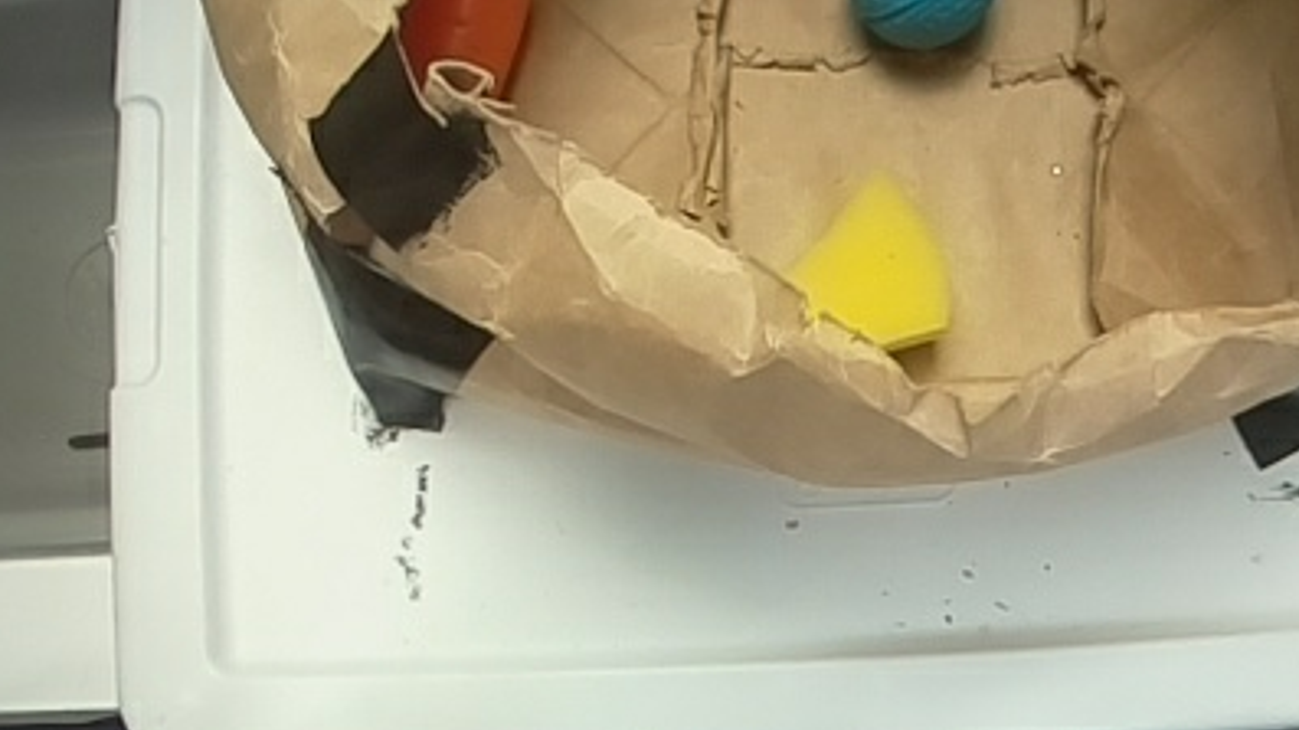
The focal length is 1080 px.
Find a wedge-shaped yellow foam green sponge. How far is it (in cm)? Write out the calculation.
Pixel: (878, 270)
Opposite edges: (829, 229), (947, 327)
Apparent span = √((947 - 829)² + (327 - 229)²) = 153 px
Physical span ≈ 3.9 cm
Depth = focal length · physical span / apparent span = 1080 · 3.9 / 153 = 27.5 cm
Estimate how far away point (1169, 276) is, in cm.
28.4
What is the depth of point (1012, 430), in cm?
17.1
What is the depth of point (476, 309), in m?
0.196
